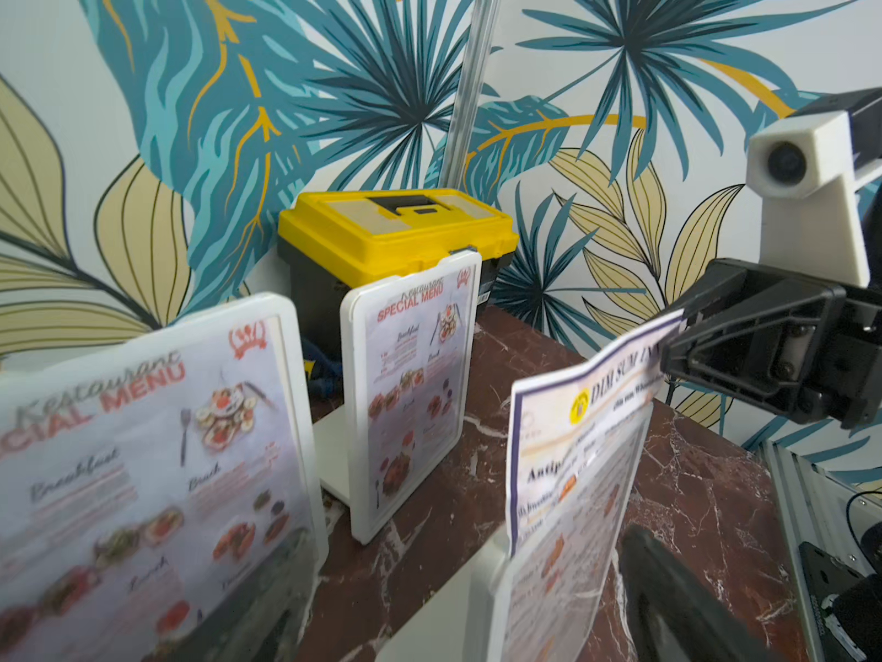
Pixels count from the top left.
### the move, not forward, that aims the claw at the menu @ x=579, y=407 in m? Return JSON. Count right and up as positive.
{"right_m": 0.042, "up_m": 0.001}

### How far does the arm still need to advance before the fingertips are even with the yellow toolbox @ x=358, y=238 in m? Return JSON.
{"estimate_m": 0.338}

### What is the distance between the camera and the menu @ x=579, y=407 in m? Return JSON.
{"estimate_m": 0.139}

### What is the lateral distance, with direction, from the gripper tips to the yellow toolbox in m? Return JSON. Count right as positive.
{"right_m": -0.116}

